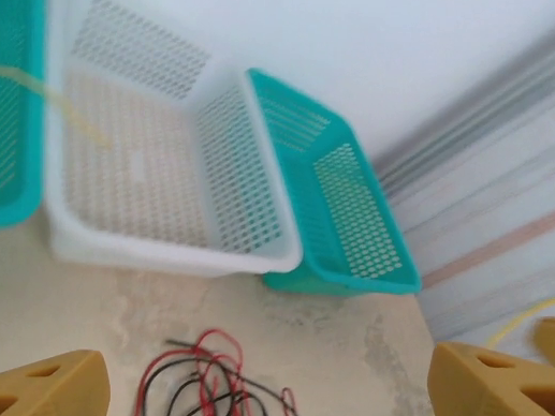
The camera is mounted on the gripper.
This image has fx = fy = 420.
The range from the camera to the white basket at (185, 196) is 52.6 centimetres.
Compared with the fingertips, the white basket sits off to the side by 9.9 centimetres left.
